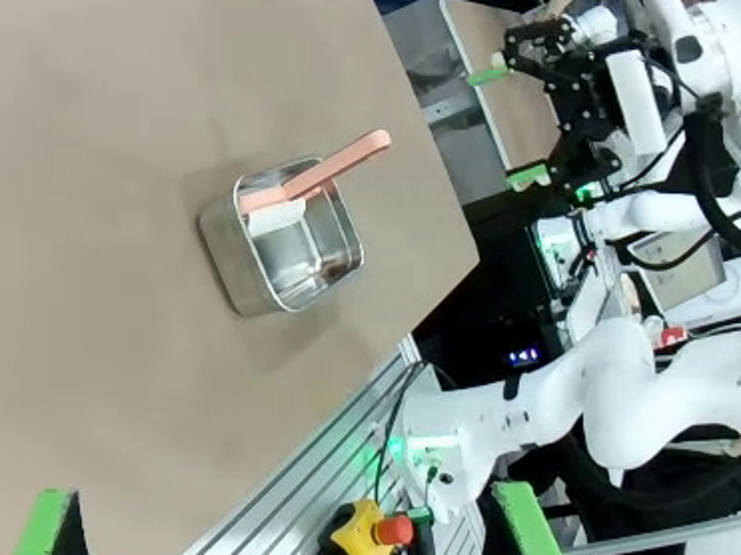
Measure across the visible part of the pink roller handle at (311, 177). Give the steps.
Physical size ≈ 14.5 cm
Endpoints: (240, 212), (391, 138)
Size in pixels = √((391 - 240)² + (212 - 138)²) = 168 px
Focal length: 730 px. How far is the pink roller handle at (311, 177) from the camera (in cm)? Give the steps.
Distance from the camera = focal length × physical size / size in pixels = 730 × 14.5 / 168 = 63.0 cm
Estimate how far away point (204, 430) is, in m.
0.58
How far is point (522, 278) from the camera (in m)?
2.12
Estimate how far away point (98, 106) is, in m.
0.58
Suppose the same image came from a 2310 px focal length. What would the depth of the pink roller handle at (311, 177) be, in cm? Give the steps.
Distance from the camera = focal length × physical size / size in pixels = 2310 × 14.5 / 168 = 199.4 cm
